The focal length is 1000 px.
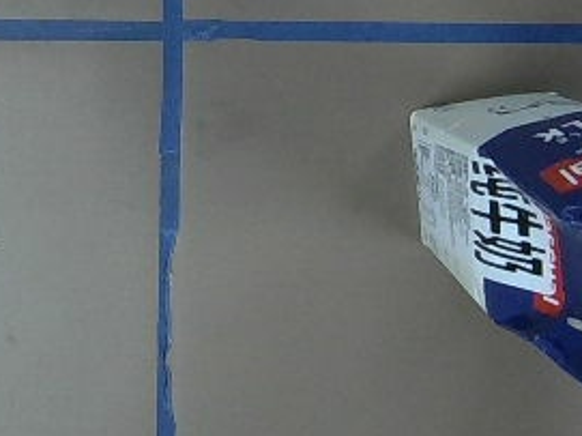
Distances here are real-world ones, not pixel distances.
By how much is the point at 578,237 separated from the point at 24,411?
311 mm

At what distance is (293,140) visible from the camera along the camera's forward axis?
50.6 cm

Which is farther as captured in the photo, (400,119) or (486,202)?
(400,119)

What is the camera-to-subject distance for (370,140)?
510 mm

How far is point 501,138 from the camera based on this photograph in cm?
40.2

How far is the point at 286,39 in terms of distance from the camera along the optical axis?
1.615ft

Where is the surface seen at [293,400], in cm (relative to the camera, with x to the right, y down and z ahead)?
(0.1, 9.6, 54.2)

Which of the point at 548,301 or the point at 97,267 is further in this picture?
the point at 97,267

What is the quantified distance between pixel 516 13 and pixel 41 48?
9.31 inches

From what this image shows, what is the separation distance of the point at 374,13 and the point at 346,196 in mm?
94

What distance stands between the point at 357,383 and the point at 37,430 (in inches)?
6.73

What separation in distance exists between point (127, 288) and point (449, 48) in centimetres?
20.4

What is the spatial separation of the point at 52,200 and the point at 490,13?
0.24 m

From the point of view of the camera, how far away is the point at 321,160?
510mm

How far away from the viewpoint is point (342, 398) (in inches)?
21.43

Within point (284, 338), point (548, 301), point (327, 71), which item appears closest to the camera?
point (548, 301)

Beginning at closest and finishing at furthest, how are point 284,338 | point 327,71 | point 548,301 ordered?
point 548,301
point 327,71
point 284,338

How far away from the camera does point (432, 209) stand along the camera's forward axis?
1.614 ft

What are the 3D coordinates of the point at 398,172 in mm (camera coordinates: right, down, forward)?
(55, -23, 516)

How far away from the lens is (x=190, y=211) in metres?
0.51

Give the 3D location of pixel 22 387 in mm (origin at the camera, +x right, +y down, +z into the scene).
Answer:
(-141, 89, 523)

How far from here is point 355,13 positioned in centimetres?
49.3

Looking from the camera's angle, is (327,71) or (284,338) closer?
(327,71)
